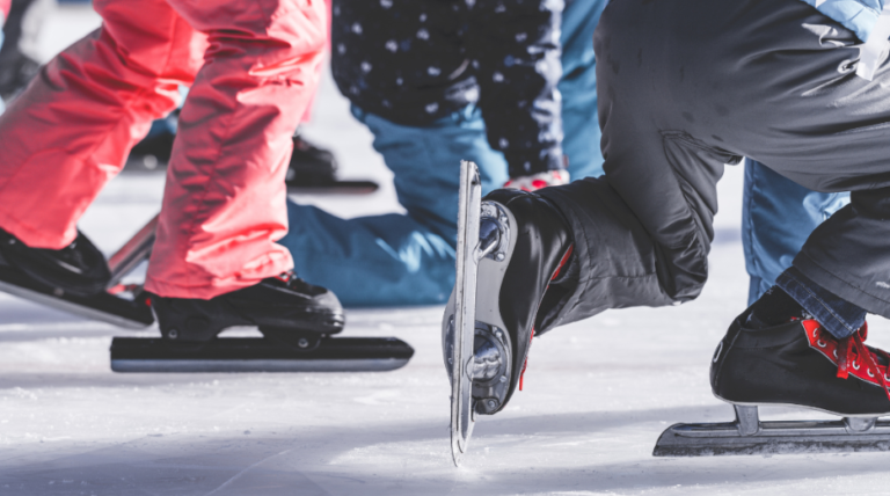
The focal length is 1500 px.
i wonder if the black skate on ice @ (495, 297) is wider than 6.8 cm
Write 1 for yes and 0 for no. 1
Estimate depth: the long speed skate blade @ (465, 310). around 189 cm
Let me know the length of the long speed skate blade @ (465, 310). around 38 cm
